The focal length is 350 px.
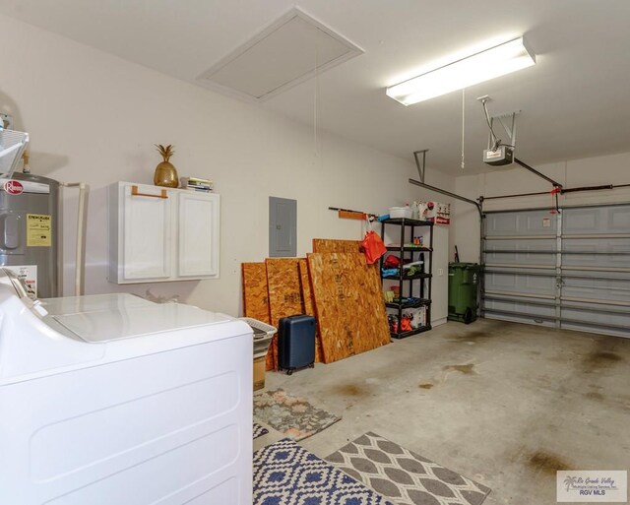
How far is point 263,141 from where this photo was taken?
4.03m

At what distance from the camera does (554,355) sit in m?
4.60

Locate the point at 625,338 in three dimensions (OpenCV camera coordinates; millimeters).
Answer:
(4984, 1374, 5629)

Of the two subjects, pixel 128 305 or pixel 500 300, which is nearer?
pixel 128 305

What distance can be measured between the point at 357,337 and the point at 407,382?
44.1 inches

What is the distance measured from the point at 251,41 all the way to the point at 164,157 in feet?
3.90

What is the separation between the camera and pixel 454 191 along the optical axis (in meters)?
7.57

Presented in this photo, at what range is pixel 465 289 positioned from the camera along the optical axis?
260 inches

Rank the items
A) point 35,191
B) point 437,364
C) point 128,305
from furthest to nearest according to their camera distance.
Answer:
point 437,364, point 35,191, point 128,305

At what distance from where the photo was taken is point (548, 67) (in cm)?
303

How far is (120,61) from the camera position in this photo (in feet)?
9.68

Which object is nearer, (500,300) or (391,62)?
(391,62)

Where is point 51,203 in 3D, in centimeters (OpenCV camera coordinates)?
(-171, -32, 228)

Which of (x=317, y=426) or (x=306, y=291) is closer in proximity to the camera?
(x=317, y=426)

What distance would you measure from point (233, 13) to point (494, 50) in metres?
1.95

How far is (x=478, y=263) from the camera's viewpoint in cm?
724

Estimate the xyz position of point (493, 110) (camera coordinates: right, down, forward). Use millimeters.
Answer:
(2018, -1601, 3961)

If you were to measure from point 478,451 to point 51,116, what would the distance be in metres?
3.91

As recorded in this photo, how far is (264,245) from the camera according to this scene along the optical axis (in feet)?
13.4

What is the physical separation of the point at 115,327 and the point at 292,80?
2.78 m

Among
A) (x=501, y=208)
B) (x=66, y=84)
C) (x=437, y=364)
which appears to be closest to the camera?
(x=66, y=84)

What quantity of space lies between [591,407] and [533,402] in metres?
0.47

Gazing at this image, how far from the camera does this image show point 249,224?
3.92 meters
